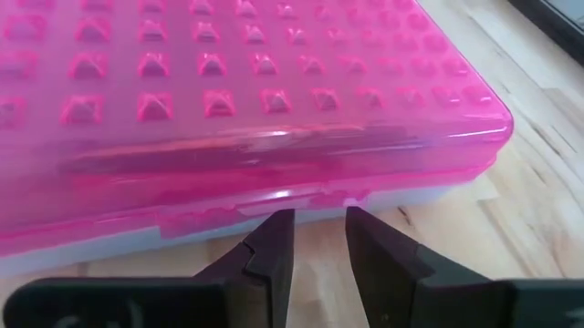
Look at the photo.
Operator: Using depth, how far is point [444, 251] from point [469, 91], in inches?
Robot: 3.3 in
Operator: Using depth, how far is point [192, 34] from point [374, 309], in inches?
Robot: 4.2 in
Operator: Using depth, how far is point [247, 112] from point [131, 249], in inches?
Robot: 2.9 in
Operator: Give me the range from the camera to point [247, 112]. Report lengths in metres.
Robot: 0.090 m
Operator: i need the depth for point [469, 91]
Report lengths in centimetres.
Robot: 11.2 cm
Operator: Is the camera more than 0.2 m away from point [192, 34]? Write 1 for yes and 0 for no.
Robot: 0
